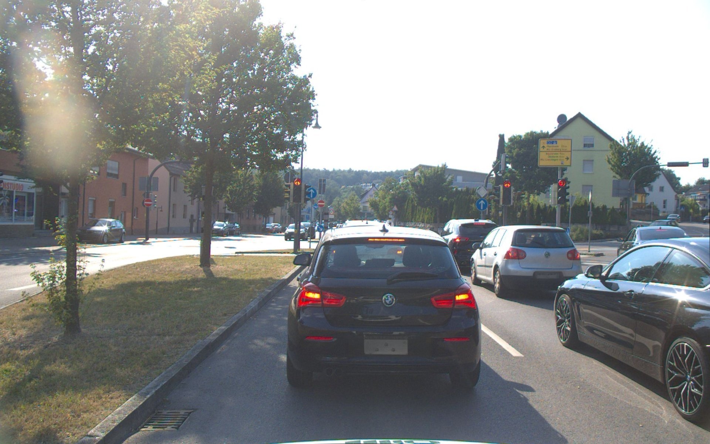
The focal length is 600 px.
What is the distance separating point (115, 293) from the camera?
1132 centimetres

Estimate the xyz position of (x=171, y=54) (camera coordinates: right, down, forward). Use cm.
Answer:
(-227, -186, 713)

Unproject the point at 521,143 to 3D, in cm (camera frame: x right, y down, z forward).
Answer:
(1473, -655, 5459)

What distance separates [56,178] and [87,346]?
93.9ft

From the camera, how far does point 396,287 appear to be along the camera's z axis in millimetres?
4805

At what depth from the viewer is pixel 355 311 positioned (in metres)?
4.86

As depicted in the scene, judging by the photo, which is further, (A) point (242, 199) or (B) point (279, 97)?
(A) point (242, 199)

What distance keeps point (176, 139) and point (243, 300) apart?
23.0 ft

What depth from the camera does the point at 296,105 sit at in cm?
1670

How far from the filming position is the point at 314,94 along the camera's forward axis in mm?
17052

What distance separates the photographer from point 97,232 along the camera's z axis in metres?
35.9

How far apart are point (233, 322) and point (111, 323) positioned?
1.58 meters

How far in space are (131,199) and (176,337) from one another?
4857cm

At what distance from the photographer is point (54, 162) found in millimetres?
30717

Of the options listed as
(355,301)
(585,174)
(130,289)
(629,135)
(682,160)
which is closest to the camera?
(355,301)

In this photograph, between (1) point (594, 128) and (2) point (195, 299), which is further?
(1) point (594, 128)

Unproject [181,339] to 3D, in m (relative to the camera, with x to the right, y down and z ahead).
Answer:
(-2.06, 1.32, 6.84)

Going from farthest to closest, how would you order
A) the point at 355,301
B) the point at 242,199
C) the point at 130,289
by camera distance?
1. the point at 242,199
2. the point at 130,289
3. the point at 355,301

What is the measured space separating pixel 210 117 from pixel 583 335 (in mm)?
11935

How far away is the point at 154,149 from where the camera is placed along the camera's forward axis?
16.0 m

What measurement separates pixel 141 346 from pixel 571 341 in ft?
16.8

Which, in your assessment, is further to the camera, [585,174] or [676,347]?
[585,174]

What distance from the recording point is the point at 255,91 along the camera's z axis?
16029 mm
